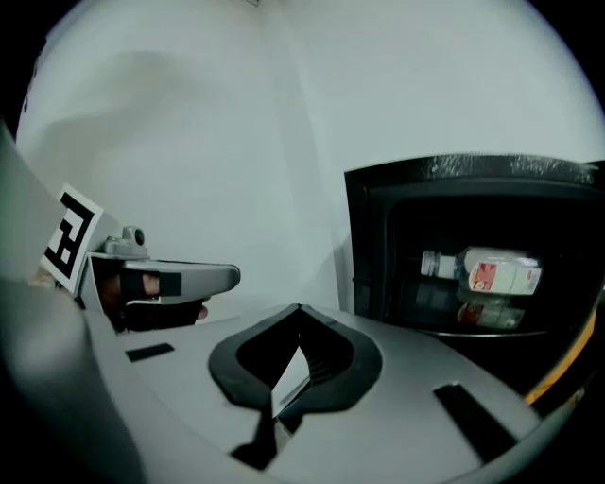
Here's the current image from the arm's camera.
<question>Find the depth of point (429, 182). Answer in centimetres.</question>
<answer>The camera is 9.1cm from point (429, 182).</answer>
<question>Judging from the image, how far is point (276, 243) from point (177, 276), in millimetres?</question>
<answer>I'd say 407mm.</answer>
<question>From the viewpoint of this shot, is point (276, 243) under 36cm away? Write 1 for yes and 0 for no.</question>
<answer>0</answer>
